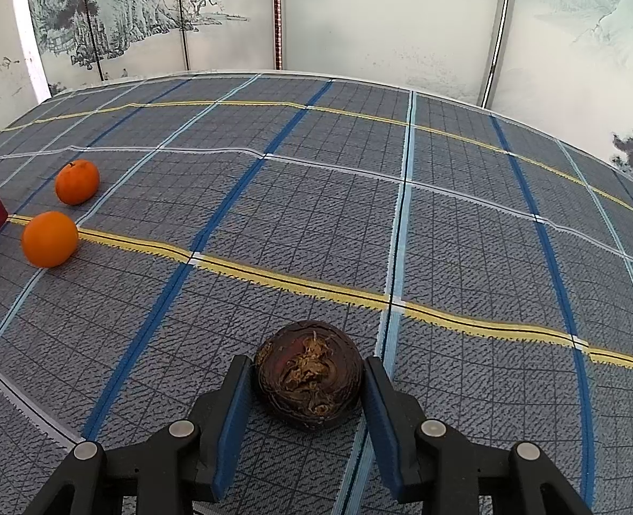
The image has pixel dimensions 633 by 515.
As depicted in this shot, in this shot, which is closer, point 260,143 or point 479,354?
point 479,354

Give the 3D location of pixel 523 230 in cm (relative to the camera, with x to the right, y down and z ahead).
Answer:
(14.0, -2.1, 19.2)

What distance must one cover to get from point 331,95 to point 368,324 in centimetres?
28.9

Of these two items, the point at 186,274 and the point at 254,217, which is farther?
the point at 254,217

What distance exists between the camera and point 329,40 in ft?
2.088

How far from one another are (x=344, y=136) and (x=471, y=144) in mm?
124

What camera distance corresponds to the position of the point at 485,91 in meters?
0.597

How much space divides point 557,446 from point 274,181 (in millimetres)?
219

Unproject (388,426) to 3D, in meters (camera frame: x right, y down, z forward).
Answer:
(0.019, 0.044, 0.077)

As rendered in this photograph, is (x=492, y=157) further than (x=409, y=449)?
Yes

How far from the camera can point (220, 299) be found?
14.6 cm

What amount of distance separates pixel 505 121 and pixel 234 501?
0.451 meters

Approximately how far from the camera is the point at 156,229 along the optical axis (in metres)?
0.178

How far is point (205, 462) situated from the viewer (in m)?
0.063

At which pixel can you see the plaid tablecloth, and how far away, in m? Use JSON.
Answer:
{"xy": [469, 218], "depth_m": 0.195}

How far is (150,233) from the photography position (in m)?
0.176

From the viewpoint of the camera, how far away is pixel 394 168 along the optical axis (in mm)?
230

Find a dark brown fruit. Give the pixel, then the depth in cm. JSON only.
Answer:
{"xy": [309, 375], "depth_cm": 9.7}

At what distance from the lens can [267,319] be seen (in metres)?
0.140
